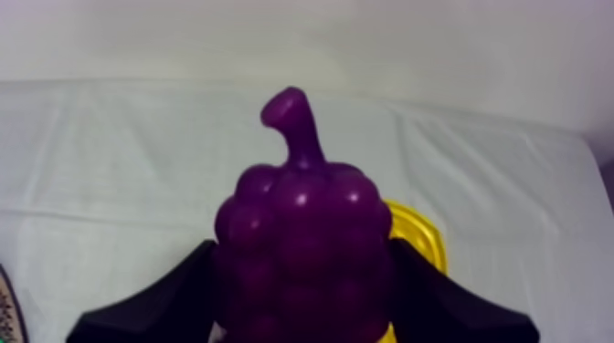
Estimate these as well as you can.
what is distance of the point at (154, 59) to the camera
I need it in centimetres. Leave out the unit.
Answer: 44.1
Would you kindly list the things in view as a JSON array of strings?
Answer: ["purple toy grapes", "dark gripper fingers", "yellow object", "pale creased covering", "patterned object at the left edge"]
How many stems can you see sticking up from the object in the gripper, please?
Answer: Just one stem.
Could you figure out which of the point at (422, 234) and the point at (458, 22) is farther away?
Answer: point at (458, 22)
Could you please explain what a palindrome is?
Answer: A palindrome is a word or phrase that reads the same forwards and backwards, such as "level".
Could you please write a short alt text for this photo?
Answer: A shiny purple toy bunch of grapes is held between dark gripper fingers above a pale, creased surface.
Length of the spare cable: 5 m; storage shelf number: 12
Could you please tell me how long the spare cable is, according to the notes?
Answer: 5 m
